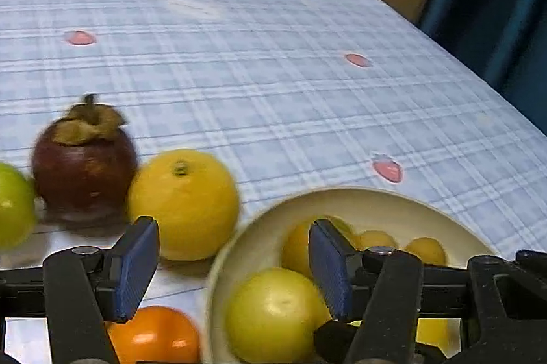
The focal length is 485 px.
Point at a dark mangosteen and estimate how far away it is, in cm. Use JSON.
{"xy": [83, 159], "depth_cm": 20.9}
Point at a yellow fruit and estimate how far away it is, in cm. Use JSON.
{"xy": [184, 204], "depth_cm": 19.8}
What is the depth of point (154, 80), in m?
0.35
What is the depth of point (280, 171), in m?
0.30
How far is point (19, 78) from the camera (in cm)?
31.2
